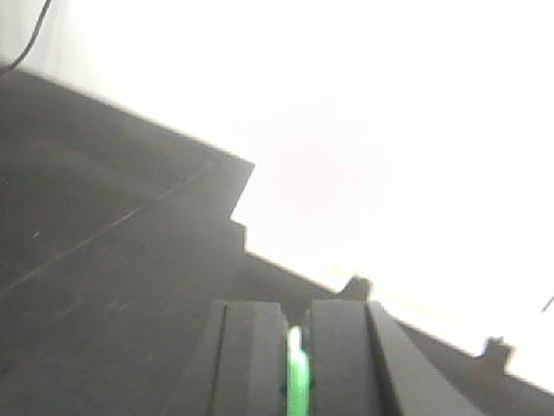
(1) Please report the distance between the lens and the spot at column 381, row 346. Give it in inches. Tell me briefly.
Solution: In camera coordinates, the spot at column 381, row 346 has a depth of 3.9 inches.
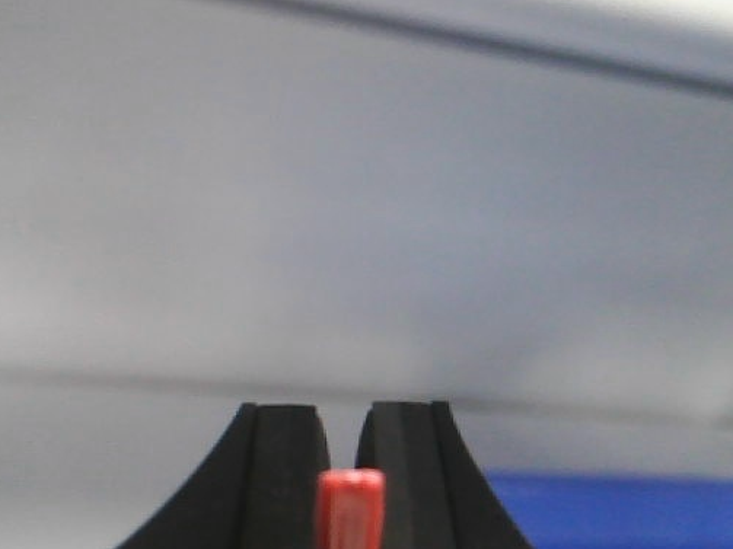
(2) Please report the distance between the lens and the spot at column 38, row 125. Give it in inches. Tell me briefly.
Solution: In camera coordinates, the spot at column 38, row 125 has a depth of 16.8 inches.
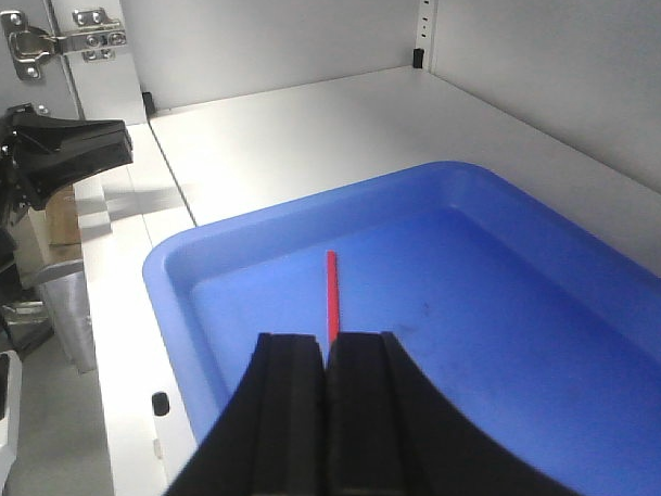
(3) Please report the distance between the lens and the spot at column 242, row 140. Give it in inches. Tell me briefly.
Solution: In camera coordinates, the spot at column 242, row 140 has a depth of 21.1 inches.
